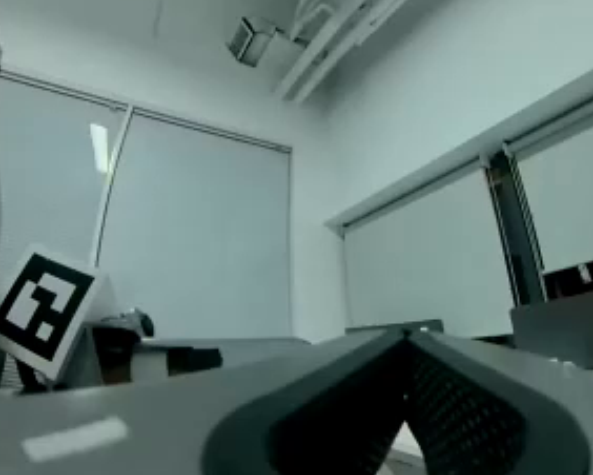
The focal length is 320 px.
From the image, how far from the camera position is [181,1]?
2154mm

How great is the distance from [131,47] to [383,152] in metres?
1.853

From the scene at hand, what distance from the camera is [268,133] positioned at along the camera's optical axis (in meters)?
2.289

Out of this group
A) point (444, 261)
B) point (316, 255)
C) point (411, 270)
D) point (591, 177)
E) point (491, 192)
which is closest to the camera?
point (591, 177)

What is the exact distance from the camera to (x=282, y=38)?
206.0cm

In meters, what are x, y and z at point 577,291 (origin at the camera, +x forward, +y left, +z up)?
(0.897, -1.021, -0.257)

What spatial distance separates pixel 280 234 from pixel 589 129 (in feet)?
6.160

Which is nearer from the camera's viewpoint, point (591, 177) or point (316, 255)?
point (591, 177)

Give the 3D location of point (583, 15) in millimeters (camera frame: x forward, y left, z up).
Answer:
(663, -1014, 823)

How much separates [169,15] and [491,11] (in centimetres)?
223.9

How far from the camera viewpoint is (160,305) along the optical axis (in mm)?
1852

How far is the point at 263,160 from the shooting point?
2.264 m

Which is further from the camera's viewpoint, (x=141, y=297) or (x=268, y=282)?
(x=268, y=282)

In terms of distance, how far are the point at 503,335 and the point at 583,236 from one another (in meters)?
0.544

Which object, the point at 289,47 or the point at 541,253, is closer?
the point at 541,253

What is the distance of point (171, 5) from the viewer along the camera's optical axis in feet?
6.952

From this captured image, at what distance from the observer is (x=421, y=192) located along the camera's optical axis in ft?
5.342

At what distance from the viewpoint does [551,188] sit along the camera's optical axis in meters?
0.987

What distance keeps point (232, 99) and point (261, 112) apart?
0.755ft

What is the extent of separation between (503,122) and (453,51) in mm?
556

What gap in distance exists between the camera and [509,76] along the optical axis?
988mm

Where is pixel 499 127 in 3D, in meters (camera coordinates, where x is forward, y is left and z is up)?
(1.071, -0.822, 0.450)

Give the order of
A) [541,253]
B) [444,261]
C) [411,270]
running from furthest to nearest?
[411,270] > [444,261] > [541,253]
